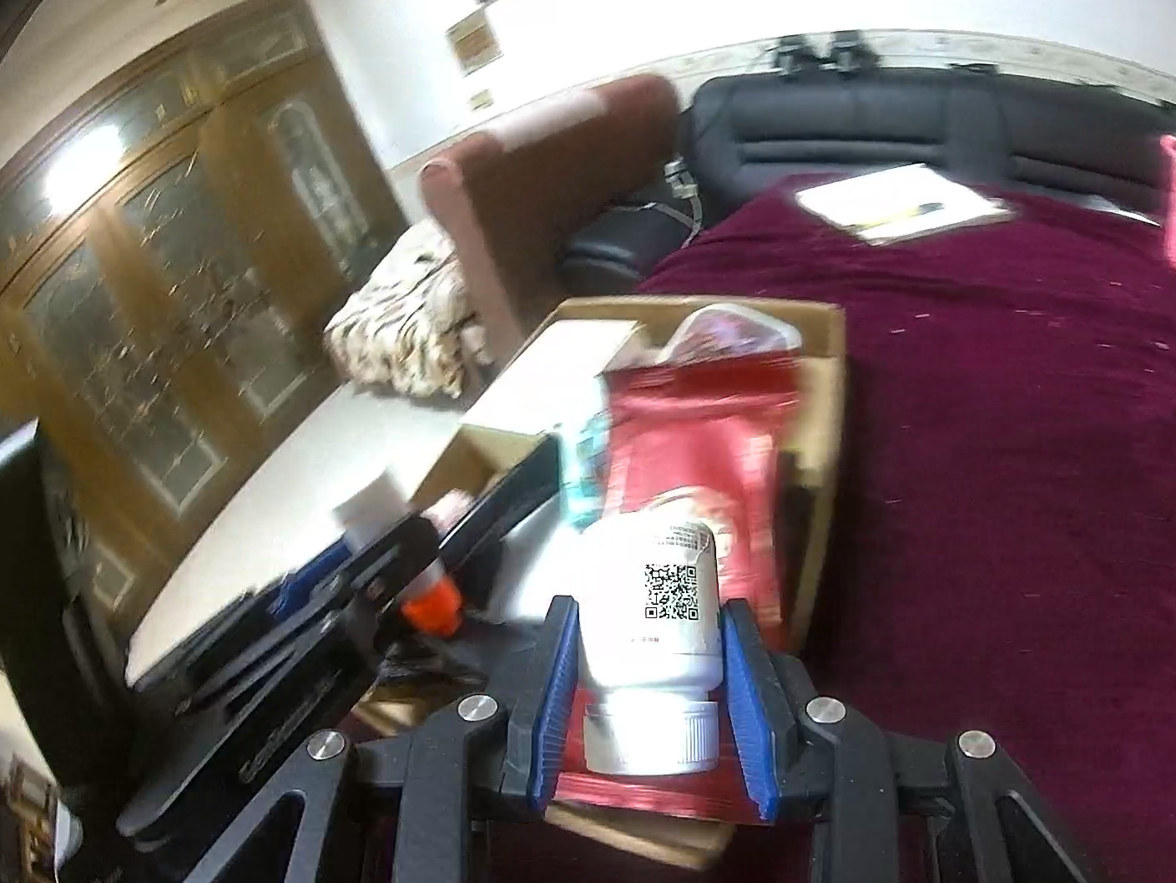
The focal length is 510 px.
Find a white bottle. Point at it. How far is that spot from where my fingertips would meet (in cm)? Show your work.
Where the fingertips would meet: pixel (649, 618), depth ≈ 12.9 cm
White bottle: pixel (650, 570), depth ≈ 10.4 cm
Ahead = object depth − fingertip depth = 10.4 − 12.9 = -2.5 cm
Right of the fingertips ≈ 0.0 cm
Down from the fingertips ≈ -1.7 cm
Straight-line distance = √(ahead² + right² + down²) = √((-2.5)² + 0.0² + (-1.7)²) = 3.0 cm
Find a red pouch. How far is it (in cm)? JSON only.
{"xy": [696, 434], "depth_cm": 18.5}
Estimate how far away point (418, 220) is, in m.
2.76
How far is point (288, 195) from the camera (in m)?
2.03
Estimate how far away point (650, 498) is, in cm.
17.7
